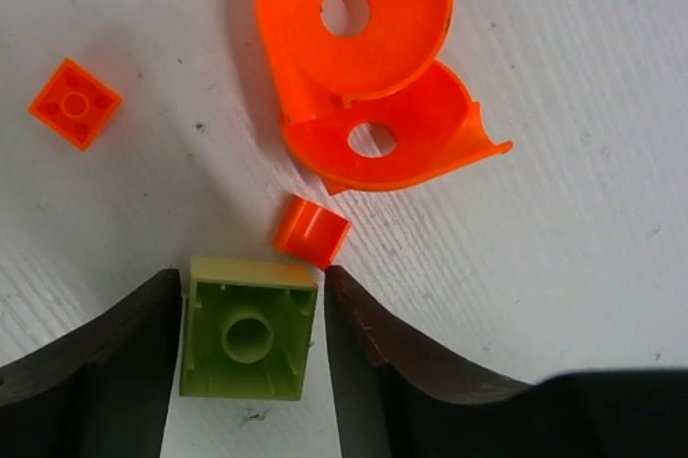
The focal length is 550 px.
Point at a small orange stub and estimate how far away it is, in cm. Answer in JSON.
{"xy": [76, 105], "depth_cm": 12.8}
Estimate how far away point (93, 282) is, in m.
0.15
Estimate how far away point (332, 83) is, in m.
0.13
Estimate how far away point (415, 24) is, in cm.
13.2
